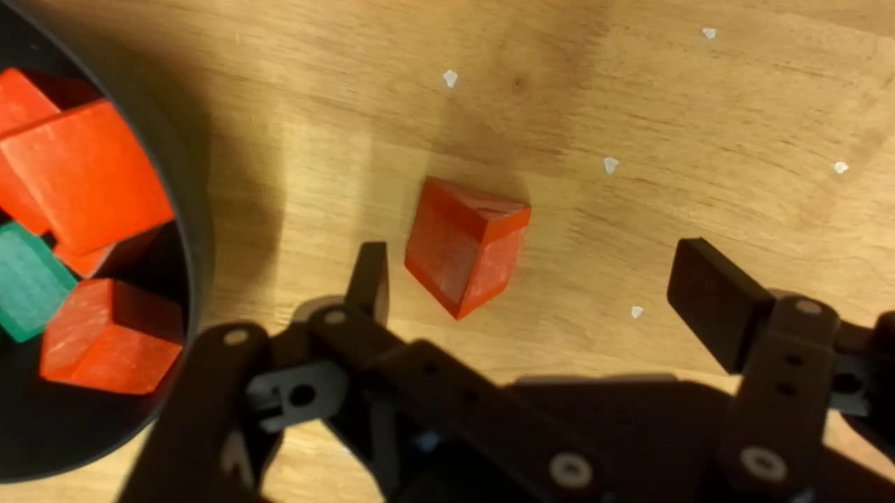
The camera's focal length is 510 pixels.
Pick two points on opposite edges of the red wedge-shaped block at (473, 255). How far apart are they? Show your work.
Actual size ≈ 4.6 cm
Edges: (409, 237), (514, 267)
Size in the image = √((514 - 409)² + (267 - 237)²) = 109 px
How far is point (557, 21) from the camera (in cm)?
19.7
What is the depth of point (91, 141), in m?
0.16
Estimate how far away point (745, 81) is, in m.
0.20
